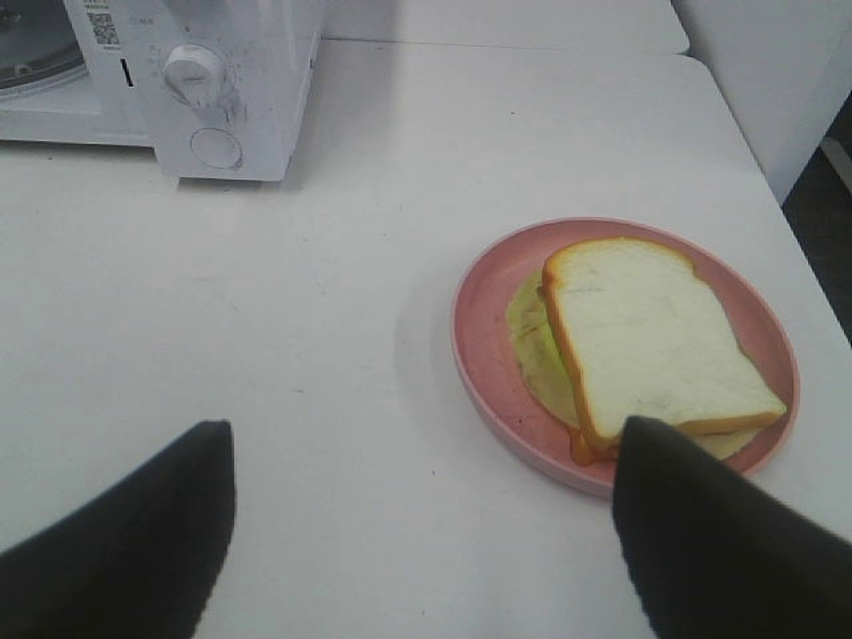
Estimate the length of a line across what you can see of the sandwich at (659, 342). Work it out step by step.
True size ≈ 12.2 cm
Opposite edges: (550, 412), (720, 305)
Size in pixels = √((720 - 550)² + (412 - 305)²) = 201 px
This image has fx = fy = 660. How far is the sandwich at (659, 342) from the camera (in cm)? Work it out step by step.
Depth = focal length × true size / size in pixels = 660 × 12.2 / 201 = 40.1 cm
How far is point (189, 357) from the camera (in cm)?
42.2
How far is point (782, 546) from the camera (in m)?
0.08
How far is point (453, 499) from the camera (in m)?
0.37
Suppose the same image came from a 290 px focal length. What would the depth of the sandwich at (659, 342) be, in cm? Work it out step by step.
Depth = focal length × true size / size in pixels = 290 × 12.2 / 201 = 17.6 cm
